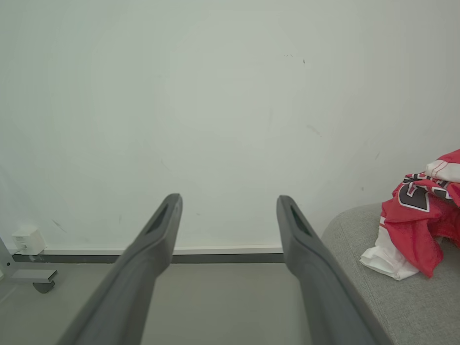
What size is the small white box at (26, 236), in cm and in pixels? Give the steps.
Real size ≈ 11.2 cm
Opposite edges: (22, 227), (35, 254)
Apparent size = sqrt((35 - 22)^2 + (254 - 227)^2) = 30 px
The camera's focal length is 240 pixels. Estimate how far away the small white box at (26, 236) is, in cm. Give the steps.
Depth = focal length * real size / apparent size = 240 * 11.2 / 30 = 89.6 cm
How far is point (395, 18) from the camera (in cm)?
48.8
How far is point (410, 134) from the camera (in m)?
0.580
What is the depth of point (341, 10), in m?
0.498
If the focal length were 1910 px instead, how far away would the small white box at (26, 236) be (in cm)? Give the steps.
Depth = focal length * real size / apparent size = 1910 * 11.2 / 30 = 713.1 cm
